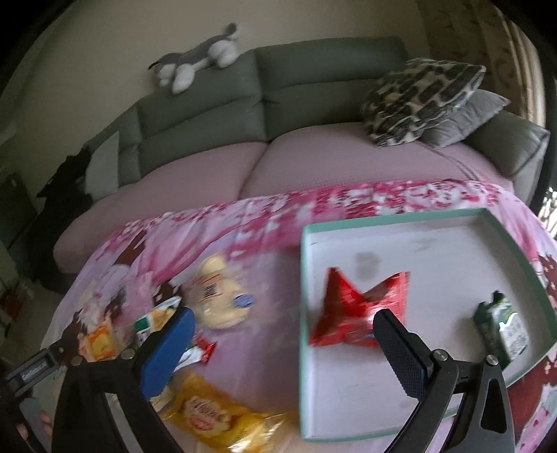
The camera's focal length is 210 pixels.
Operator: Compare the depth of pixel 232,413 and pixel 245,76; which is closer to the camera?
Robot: pixel 232,413
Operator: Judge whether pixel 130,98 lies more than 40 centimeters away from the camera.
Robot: yes
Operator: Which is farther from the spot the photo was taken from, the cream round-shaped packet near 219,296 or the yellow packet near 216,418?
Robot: the cream round-shaped packet
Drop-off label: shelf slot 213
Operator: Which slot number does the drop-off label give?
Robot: The drop-off label gives shelf slot 213.
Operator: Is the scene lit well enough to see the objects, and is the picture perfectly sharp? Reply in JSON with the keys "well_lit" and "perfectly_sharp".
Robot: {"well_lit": true, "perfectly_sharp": false}
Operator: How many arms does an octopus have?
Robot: An octopus has eight arms.
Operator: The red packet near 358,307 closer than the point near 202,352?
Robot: yes
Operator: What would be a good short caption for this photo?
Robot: Snack packets by a sofa
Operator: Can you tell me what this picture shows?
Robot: Dark gripper fingers reach over a pink floral cloth holding several packets and a white bin with a green rim, with a pink and grey sofa behind.
